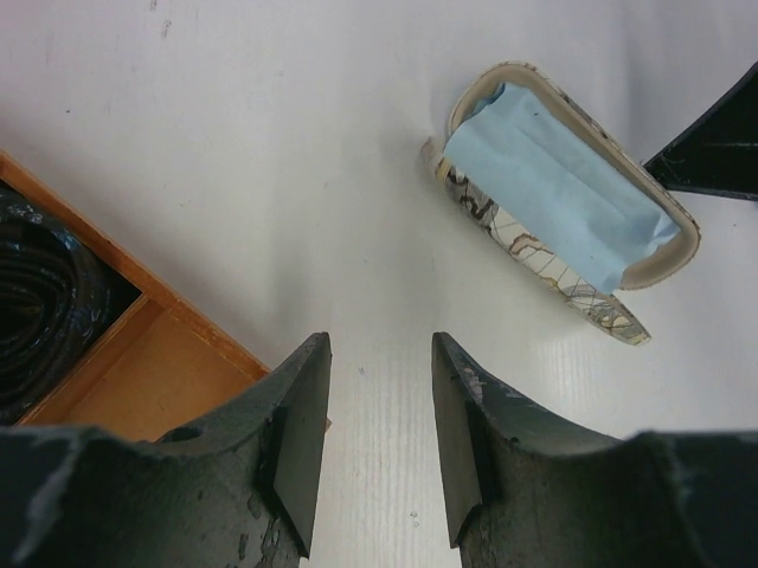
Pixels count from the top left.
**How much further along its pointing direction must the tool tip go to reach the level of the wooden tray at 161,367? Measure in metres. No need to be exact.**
Still 0.03 metres.

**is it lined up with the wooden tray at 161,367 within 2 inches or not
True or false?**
False

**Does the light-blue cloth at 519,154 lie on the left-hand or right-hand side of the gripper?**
Easy: right.

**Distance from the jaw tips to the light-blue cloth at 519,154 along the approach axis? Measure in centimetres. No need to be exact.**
I'd say 10 centimetres.

